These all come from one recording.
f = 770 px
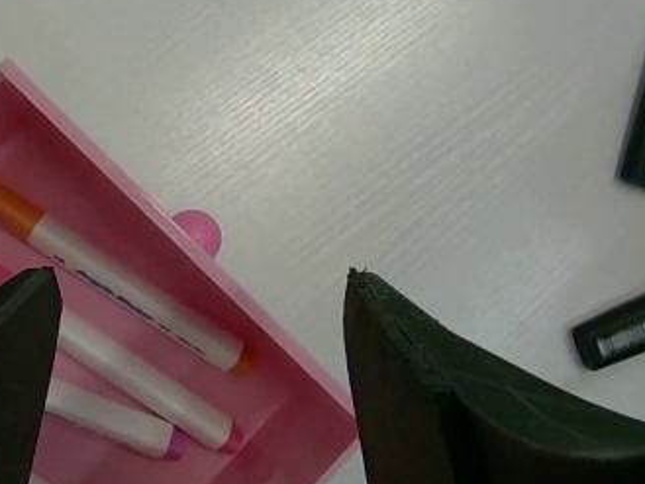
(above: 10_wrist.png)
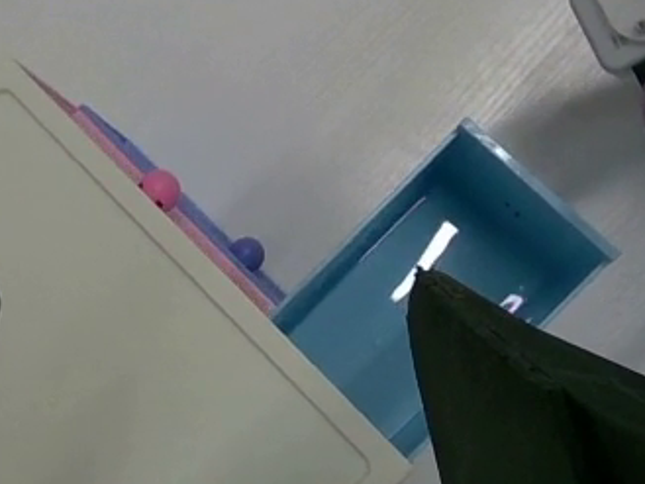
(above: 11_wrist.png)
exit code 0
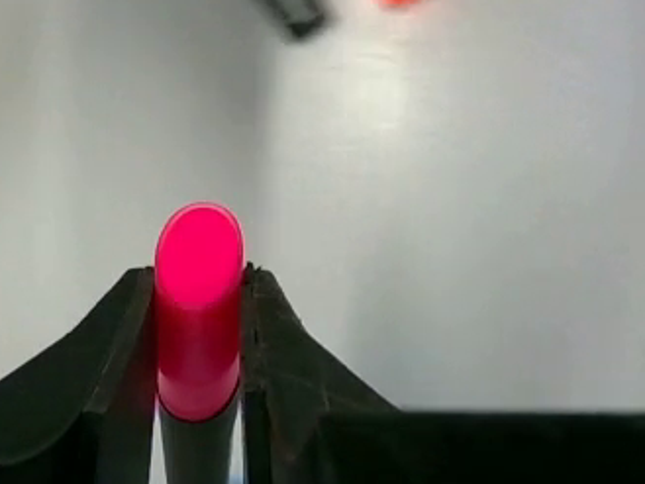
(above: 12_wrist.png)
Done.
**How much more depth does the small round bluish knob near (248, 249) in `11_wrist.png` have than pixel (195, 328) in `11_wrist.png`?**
12.2 centimeters

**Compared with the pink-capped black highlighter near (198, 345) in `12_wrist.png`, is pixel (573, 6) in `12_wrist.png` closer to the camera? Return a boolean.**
false

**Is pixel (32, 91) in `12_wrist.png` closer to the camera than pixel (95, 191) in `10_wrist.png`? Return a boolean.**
false

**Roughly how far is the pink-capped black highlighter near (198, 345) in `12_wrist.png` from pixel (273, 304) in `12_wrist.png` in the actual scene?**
1.4 centimeters

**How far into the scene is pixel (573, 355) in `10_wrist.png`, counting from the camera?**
41.2 centimeters

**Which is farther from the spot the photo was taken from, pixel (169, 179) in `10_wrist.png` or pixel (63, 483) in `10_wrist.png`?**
pixel (169, 179) in `10_wrist.png`

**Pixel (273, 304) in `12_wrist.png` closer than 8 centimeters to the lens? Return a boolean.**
false

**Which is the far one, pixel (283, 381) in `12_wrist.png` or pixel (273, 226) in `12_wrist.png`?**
pixel (273, 226) in `12_wrist.png`

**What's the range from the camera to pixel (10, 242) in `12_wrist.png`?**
41.3 centimeters

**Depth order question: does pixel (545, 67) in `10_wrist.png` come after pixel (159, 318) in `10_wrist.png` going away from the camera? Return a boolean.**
true

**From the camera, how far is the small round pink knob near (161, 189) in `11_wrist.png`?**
32.6 centimeters

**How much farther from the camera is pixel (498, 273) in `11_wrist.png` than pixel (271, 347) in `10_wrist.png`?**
9.3 centimeters

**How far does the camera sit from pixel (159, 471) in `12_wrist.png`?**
9.6 centimeters

